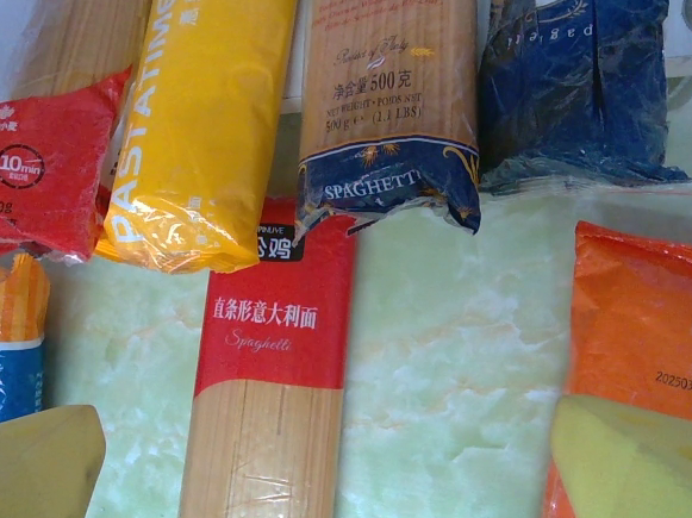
How far left/right, up/down and in/out from the fingertips is the dark blue Moli Pasta pack at (572, 80) (millimeters)? Roughly is fine.

right 85 mm; up 56 mm; forward 96 mm

How much should the claw move across and up or down to aim at the yellow pack at (204, 110) (millimeters)? Roughly is fine.

left 54 mm; up 37 mm

can u tell if the windowed spaghetti pack at (35, 199) is left or right of gripper

left

gripper has to go left to reach the orange bag at (633, 306)? (yes/no)

no

